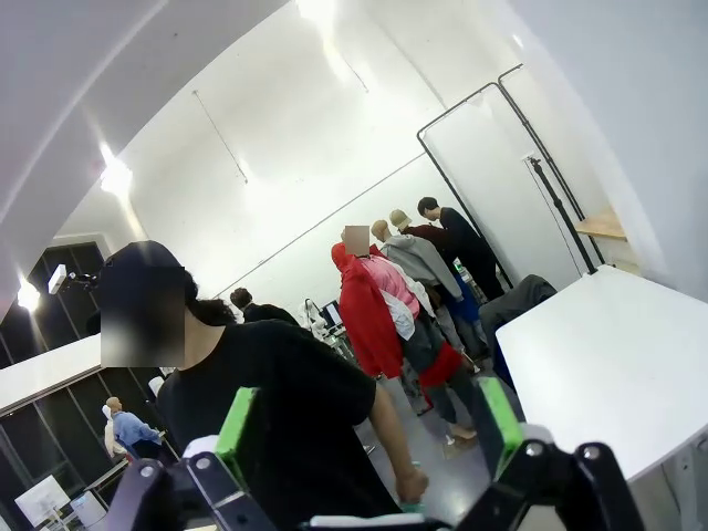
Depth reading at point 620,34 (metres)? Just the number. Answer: 0.80
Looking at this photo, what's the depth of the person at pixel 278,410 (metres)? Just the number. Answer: 0.74
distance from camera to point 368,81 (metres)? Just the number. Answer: 5.69
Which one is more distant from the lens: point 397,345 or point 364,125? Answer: point 364,125
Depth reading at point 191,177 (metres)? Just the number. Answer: 6.27
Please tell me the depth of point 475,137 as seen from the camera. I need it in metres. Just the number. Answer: 3.46
